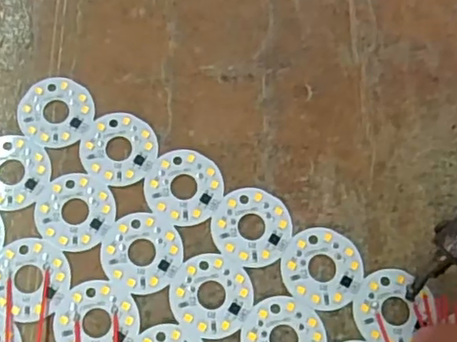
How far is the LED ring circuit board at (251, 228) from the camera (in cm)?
22.4
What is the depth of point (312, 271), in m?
0.218
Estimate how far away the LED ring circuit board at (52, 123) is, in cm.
23.7
